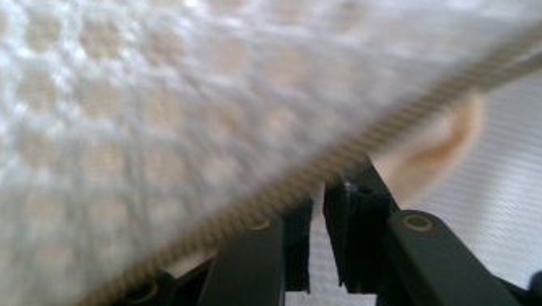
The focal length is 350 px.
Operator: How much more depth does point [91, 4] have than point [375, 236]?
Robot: That's about 6.9 cm.
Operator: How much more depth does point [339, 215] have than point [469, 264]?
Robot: That's about 2.3 cm.
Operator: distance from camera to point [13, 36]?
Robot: Maybe 13.5 cm.
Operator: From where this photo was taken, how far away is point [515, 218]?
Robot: Close to 16.1 cm.
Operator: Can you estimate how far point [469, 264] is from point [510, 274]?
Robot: 12.2 cm or so.
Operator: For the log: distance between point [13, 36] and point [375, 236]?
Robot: roughly 14.6 cm
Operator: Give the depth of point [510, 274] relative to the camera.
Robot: I'd say 15.5 cm.
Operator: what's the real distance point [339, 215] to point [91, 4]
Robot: Just about 13.5 cm.
